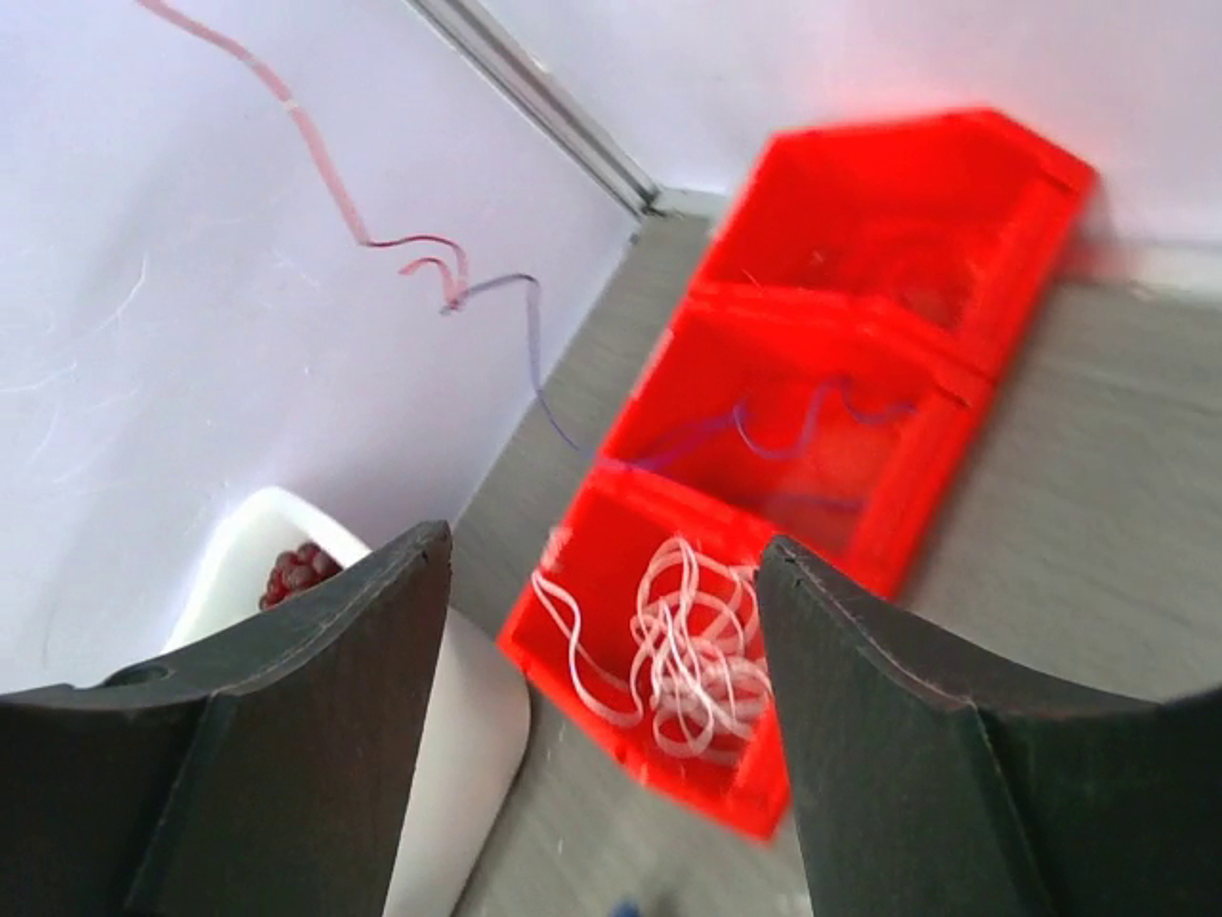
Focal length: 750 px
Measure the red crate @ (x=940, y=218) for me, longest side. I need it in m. About 0.180 meters.
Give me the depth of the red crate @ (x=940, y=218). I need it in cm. About 44.1 centimeters.
